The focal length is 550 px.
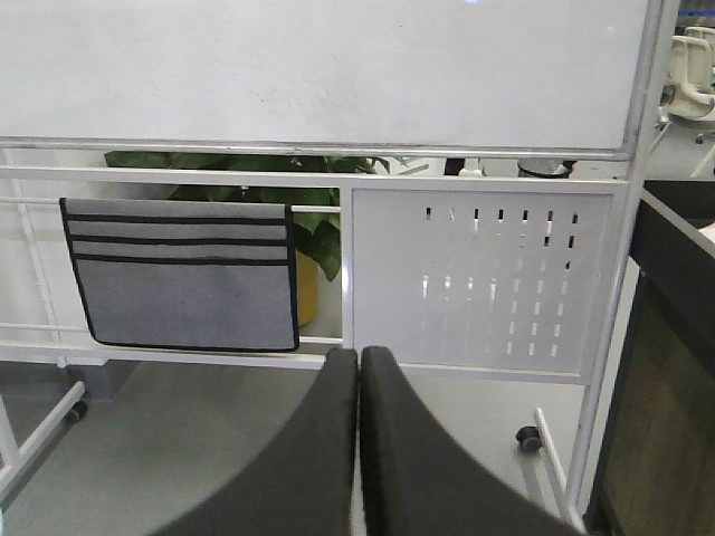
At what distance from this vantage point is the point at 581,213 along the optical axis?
0.887 m

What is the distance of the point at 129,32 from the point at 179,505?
980 millimetres

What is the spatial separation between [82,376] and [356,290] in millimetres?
986

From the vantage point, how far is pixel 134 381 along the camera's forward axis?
5.424 ft

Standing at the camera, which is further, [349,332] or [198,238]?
[349,332]

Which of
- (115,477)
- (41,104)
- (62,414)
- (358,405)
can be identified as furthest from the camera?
(62,414)

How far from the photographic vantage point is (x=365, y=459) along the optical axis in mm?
101

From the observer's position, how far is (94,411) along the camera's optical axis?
5.027ft

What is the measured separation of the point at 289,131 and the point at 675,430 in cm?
73.8

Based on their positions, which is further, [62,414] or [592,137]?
[62,414]

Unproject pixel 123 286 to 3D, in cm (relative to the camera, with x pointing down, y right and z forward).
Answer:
(6.4, -41.8, 100.6)

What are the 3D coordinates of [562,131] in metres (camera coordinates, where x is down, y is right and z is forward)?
(-0.182, 0.314, 0.843)

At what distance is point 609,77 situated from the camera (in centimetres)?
80.7

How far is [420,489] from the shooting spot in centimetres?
6.8

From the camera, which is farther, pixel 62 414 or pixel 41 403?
pixel 41 403

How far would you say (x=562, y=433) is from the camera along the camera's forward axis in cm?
142.8

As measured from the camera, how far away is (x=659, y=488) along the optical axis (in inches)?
34.16

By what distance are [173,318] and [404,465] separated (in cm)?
101.6

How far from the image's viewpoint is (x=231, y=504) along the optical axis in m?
0.064

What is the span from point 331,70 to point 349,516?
83.5cm

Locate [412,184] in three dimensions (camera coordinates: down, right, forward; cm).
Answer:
(-10.6, 9.2, 88.8)

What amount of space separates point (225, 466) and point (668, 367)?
0.994 meters

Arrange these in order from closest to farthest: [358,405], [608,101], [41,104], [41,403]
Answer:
[358,405], [608,101], [41,104], [41,403]
